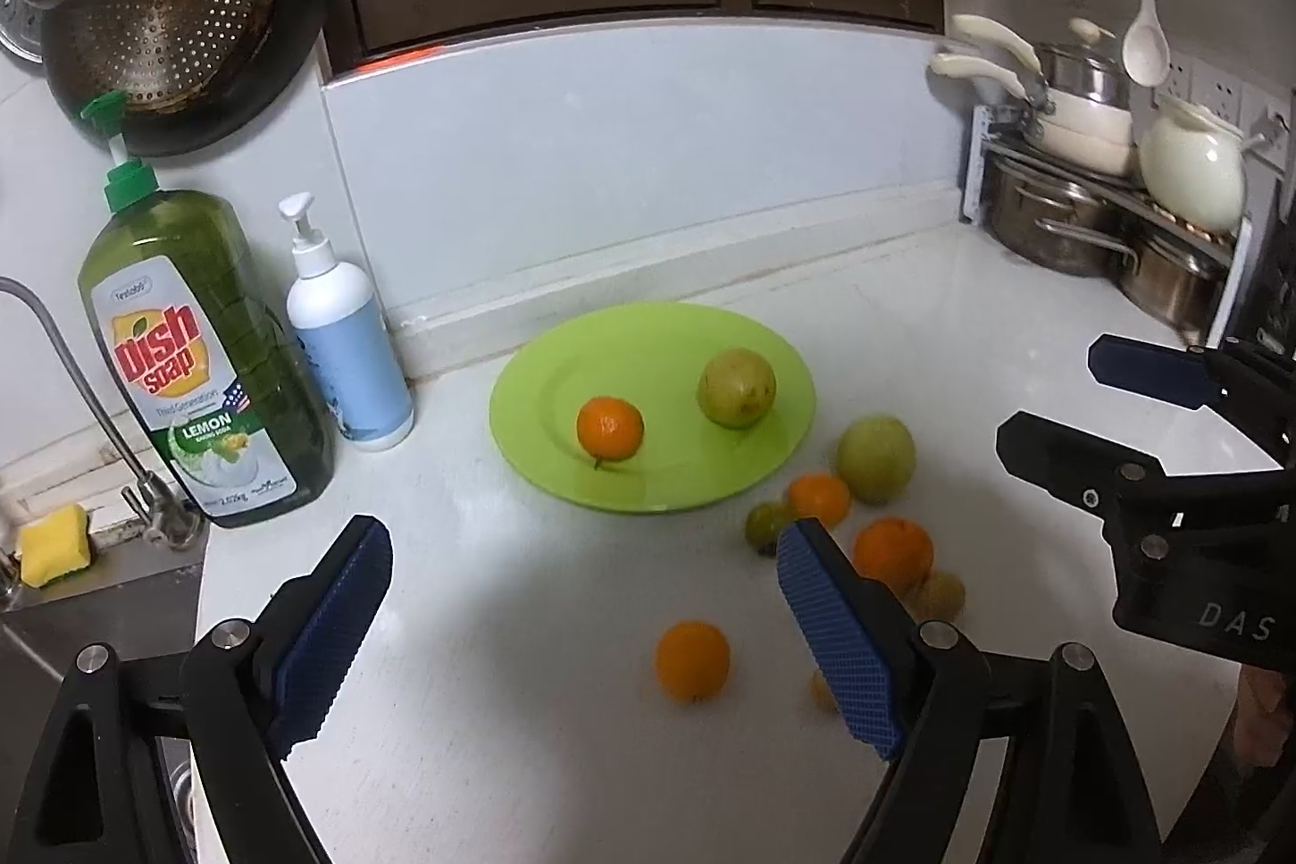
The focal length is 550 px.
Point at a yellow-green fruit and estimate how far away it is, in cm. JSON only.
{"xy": [736, 387], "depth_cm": 32.3}
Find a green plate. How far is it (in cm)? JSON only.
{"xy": [663, 340], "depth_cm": 43.4}
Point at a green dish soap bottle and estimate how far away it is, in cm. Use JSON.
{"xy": [206, 358], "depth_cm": 25.9}
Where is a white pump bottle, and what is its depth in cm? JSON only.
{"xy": [350, 349], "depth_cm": 32.8}
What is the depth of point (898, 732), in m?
0.053
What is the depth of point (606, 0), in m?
0.410
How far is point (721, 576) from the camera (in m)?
0.266
